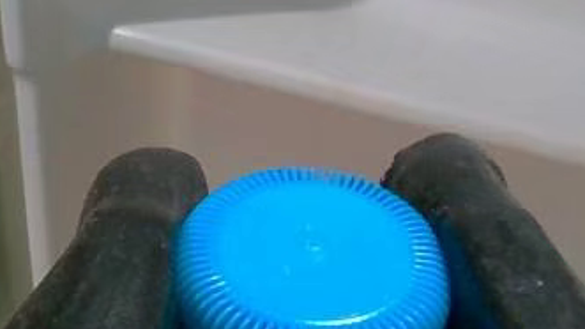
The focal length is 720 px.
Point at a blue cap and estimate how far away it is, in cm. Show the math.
Location: (315, 301)
Endpoints: (181, 313), (446, 313)
Apparent size = 446 - 181 = 265 px
Physical size ~ 2.6 cm
Depth = focal length * physical size / apparent size = 720 * 2.6 / 265 = 7.1 cm
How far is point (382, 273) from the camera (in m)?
0.073
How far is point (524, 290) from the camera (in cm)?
6.5
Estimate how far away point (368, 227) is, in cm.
7.8
